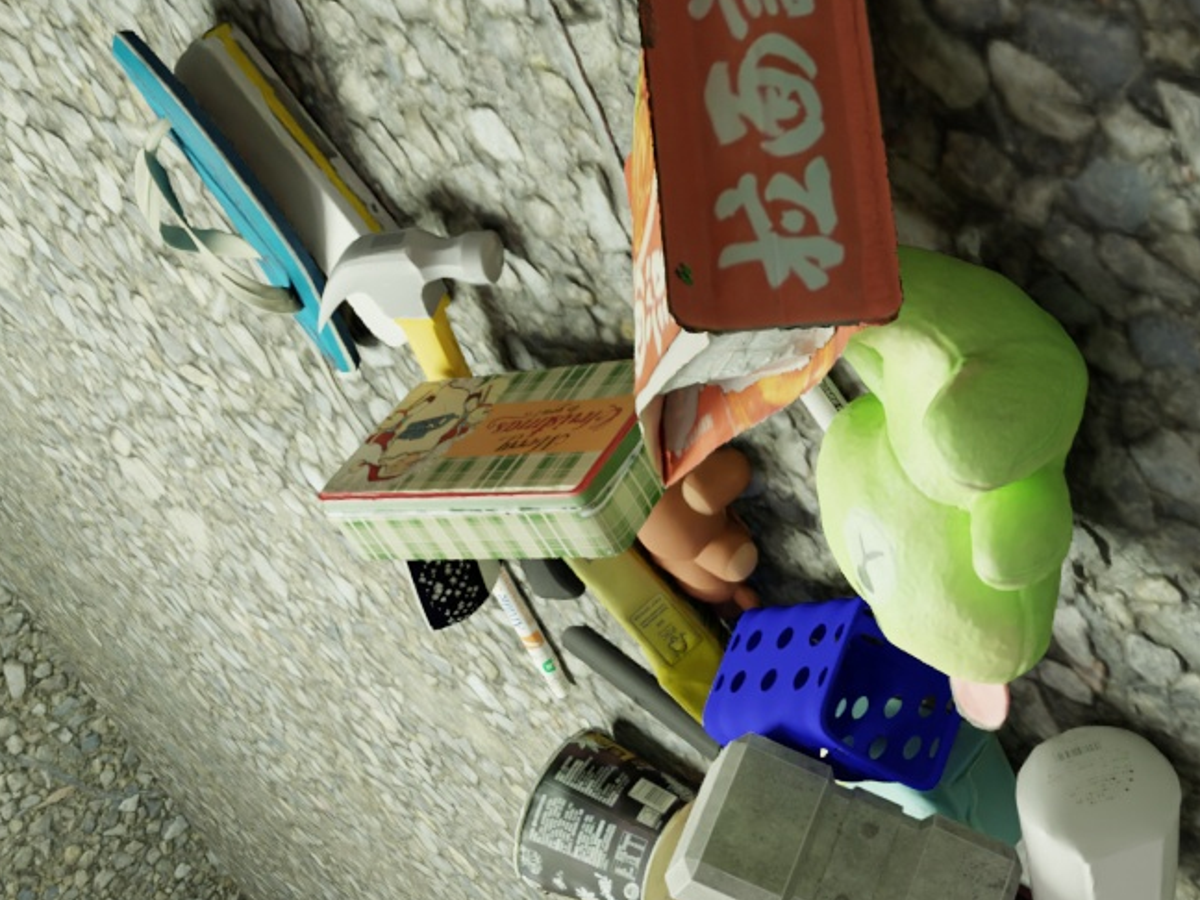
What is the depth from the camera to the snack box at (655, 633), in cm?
100.8
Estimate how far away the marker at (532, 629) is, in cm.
128.3
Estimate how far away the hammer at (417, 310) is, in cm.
105.4
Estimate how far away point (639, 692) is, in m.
1.206
